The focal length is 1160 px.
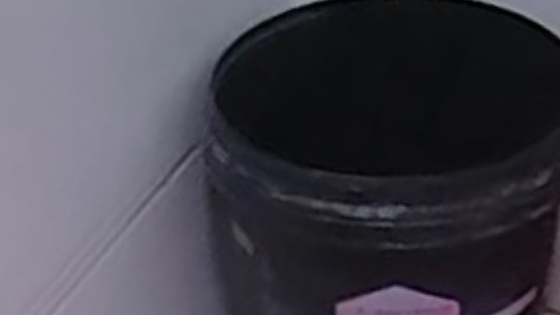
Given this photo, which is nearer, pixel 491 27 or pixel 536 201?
pixel 536 201

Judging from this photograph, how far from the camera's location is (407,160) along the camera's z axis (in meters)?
1.07

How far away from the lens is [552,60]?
40.01 inches

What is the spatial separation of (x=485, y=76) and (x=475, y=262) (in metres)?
0.20

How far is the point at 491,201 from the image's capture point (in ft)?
2.86

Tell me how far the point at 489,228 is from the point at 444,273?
5.3cm

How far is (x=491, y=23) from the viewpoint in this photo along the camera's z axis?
105.7 centimetres

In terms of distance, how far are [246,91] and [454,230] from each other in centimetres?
28.1

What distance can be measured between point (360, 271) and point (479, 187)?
112 millimetres

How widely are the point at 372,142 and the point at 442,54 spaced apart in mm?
100

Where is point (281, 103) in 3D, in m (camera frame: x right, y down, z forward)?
(0.001, -0.050, 1.077)

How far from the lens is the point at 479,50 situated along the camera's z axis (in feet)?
3.44

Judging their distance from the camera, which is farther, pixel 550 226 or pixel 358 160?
pixel 358 160

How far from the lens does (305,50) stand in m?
1.07

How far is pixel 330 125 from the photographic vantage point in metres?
1.07

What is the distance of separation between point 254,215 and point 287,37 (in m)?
0.22

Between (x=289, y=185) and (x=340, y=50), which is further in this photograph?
(x=340, y=50)

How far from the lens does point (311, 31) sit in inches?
42.11

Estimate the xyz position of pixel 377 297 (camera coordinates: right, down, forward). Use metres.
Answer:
(0.078, 0.112, 0.928)

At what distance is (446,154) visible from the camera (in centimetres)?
105.6

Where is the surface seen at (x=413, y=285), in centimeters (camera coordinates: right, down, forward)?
(10.5, 10.0, 91.4)
